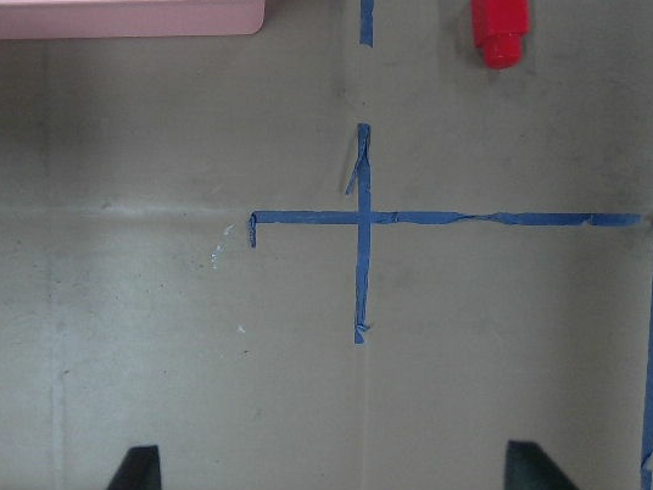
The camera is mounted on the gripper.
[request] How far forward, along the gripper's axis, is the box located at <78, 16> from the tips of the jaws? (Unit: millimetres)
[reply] 232 millimetres
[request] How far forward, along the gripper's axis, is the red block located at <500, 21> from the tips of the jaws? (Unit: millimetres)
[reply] 269 millimetres
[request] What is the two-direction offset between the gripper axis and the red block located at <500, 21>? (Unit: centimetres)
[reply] 13.8 centimetres right and 19.9 centimetres up
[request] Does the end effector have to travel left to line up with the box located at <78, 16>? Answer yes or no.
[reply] Yes
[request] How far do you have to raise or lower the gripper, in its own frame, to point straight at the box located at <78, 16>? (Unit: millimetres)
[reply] 192 millimetres up
